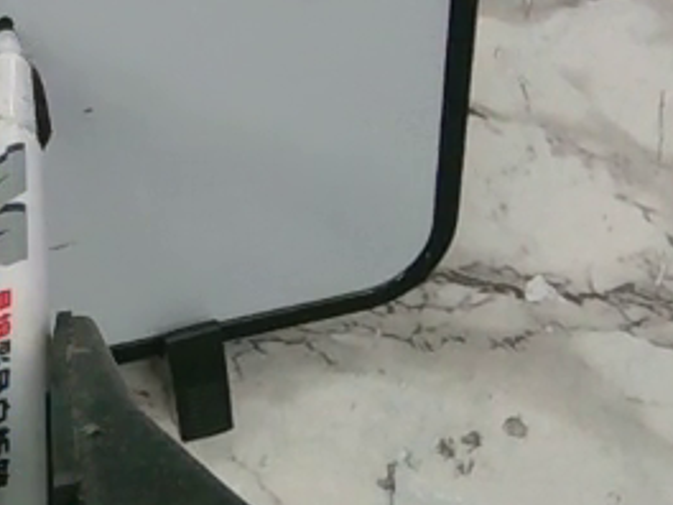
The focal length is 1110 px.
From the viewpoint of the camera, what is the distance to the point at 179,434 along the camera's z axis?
0.846ft

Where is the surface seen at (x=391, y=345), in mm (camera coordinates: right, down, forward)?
(12, 24, 295)

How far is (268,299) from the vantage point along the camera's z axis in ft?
0.83

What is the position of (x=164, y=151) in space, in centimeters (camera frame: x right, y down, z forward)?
(-3.5, -2.0, 22.0)

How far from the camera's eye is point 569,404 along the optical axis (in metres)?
0.30

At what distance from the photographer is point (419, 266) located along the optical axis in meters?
0.26

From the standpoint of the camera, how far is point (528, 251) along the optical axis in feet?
1.03

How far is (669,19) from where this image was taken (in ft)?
1.14

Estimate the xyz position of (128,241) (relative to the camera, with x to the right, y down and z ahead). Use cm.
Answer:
(-4.4, -0.2, 23.0)

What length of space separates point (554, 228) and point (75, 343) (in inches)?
8.30

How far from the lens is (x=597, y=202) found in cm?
32.3

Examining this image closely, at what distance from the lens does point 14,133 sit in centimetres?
16.3

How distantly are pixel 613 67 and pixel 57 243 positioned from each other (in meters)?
0.18

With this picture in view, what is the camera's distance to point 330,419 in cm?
28.5
